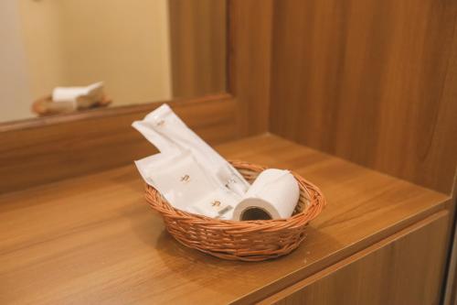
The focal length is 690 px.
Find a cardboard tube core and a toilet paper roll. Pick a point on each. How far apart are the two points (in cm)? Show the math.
Cardboard tube core: pixel (255, 214), depth: about 98.0 cm
Toilet paper roll: pixel (269, 197), depth: about 95.4 cm
Difference across the image: about 3.2 cm
Depth difference = 98.0 - 95.4 = 2.6 cm
Straight-line distance = sqrt(difference across the image^2 + depth difference^2) = sqrt(3.2^2 + 2.6^2) = 4.1 cm
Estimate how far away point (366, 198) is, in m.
1.137
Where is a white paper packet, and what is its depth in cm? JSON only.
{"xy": [191, 144], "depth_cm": 111.6}
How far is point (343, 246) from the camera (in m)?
0.989
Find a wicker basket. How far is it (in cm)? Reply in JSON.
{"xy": [241, 231], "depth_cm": 90.1}
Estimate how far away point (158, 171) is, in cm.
102.9
